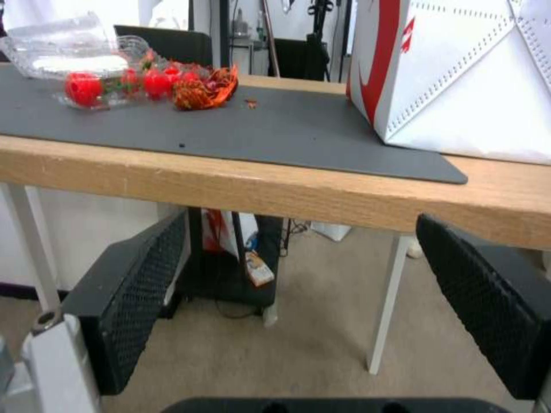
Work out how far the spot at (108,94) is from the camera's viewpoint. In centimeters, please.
34.2 cm
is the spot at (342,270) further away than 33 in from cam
yes
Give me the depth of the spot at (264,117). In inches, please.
13.9 in
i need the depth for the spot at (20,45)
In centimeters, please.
38.8 cm
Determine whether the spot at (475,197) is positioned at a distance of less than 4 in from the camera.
no
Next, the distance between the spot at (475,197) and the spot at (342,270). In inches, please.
53.0 in
